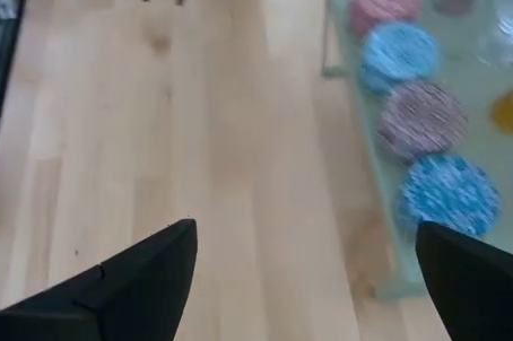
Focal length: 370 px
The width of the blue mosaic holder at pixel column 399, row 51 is 5.9 cm.
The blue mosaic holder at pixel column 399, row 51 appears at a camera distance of 29.1 cm.
